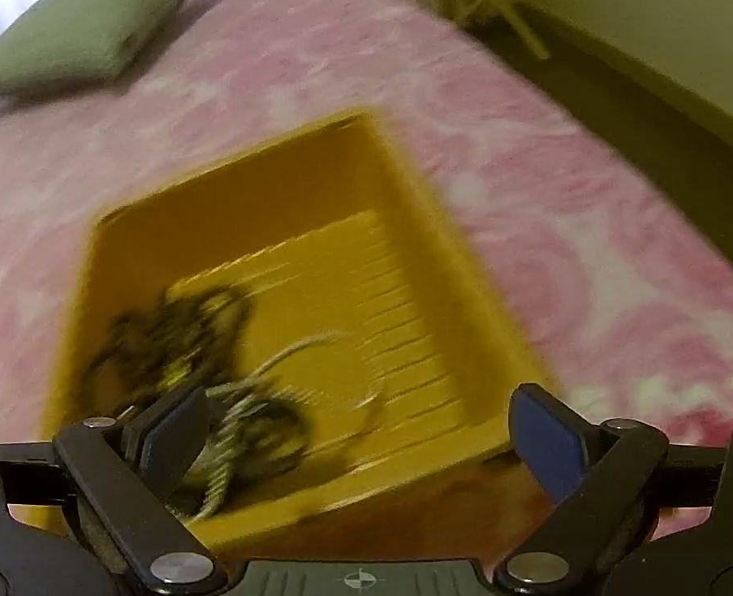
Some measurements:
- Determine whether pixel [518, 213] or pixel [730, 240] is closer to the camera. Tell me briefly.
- Between pixel [518, 213] and pixel [730, 240], the one that comes first in depth is pixel [518, 213].
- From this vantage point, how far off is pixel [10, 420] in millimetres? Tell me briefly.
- The depth of pixel [10, 420] is 343 mm.
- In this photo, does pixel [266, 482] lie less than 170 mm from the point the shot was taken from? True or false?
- false
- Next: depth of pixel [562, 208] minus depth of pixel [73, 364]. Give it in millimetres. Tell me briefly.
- The extra depth of pixel [562, 208] over pixel [73, 364] is 91 mm.
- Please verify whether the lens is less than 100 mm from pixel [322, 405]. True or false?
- false
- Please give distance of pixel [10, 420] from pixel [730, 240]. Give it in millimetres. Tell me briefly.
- The segment joining pixel [10, 420] and pixel [730, 240] has a length of 1264 mm.
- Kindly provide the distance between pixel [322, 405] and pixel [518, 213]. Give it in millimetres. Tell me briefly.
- The distance separating pixel [322, 405] and pixel [518, 213] is roughly 178 mm.
